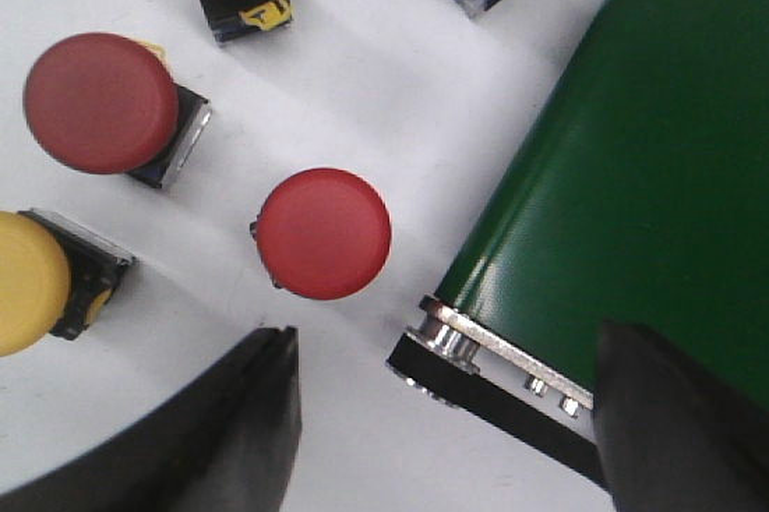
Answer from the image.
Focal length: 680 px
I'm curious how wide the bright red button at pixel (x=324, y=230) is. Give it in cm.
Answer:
3.8 cm
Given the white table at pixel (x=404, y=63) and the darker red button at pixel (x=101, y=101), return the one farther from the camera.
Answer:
The white table
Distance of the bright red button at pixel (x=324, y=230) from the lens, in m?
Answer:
0.196 m
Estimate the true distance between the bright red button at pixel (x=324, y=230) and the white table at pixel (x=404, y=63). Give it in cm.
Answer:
10.8 cm
